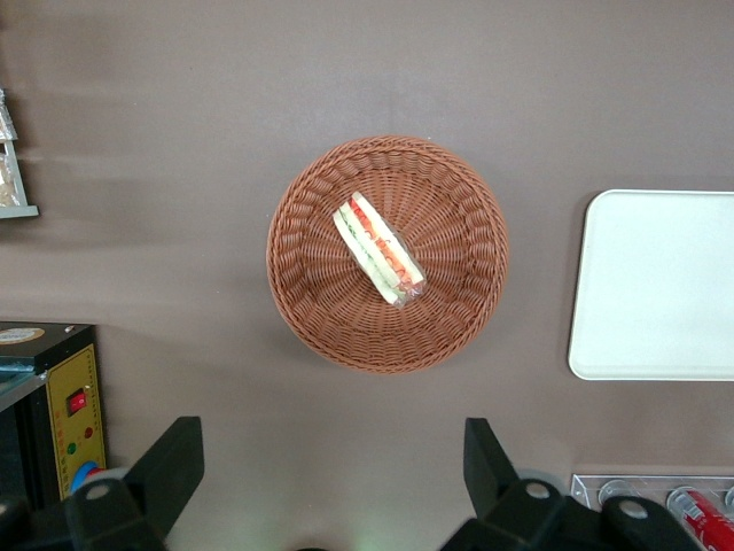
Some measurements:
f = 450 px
Operator: Along the tool's pointing axis, how far past the tip is the sandwich? Tell me briefly.
Robot: Looks like 13.3 inches.
Operator: Are my fingertips within 30 inches of the round reddish-brown basket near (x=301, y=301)? Yes or no?
Robot: yes
Operator: can u tell if the sandwich is left or right of gripper
Tell me briefly.
Robot: Pretty sure it's right.
